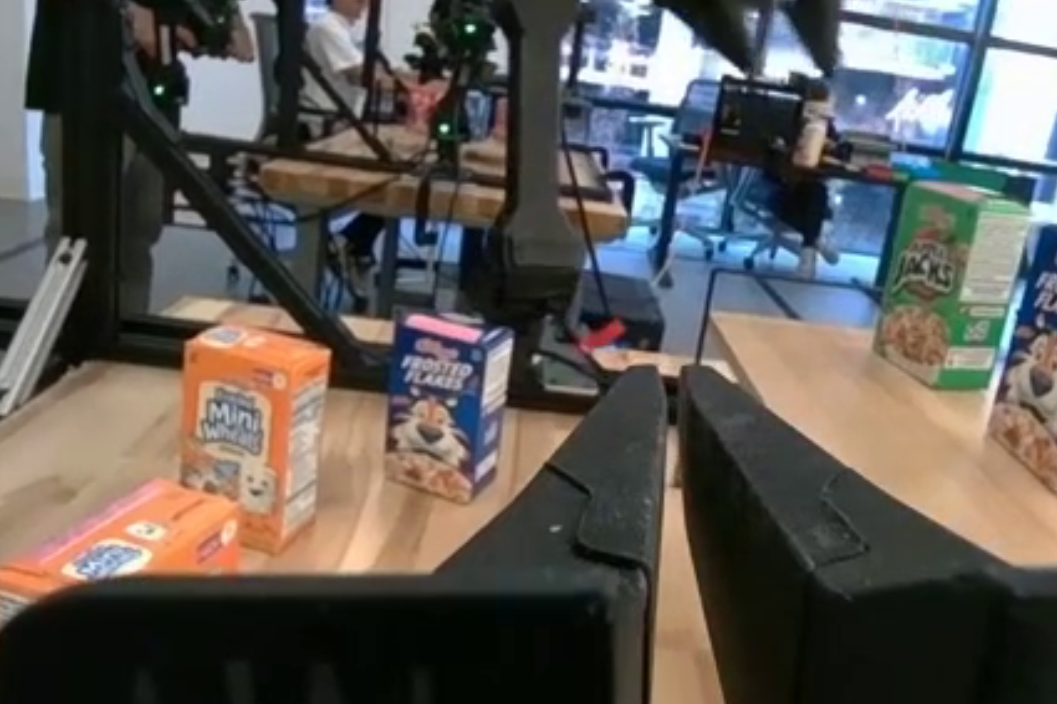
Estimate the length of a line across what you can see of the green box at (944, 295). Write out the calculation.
True span ≈ 12.5 cm
Opposite edges: (923, 378), (972, 188)
Span in pixels = √((972 - 923)² + (378 - 188)²) = 196 px
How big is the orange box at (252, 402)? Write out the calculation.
True span ≈ 11.4 cm
Opposite edges: (241, 518), (259, 333)
Span in pixels = √((259 - 241)² + (518 - 333)²) = 186 px
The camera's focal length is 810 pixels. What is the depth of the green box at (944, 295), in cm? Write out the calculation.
Depth = focal length × true span / span in pixels = 810 × 12.5 / 196 = 51.7 cm
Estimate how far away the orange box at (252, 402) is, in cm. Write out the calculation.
Depth = focal length × true span / span in pixels = 810 × 11.4 / 186 = 49.6 cm
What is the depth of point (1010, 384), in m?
0.434
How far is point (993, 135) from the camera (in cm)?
479.4
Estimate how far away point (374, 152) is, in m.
2.017
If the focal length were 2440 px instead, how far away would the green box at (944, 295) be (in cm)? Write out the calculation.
Depth = focal length × true span / span in pixels = 2440 × 12.5 / 196 = 155.6 cm
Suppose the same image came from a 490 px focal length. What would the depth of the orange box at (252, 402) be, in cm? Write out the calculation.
Depth = focal length × true span / span in pixels = 490 × 11.4 / 186 = 30.0 cm
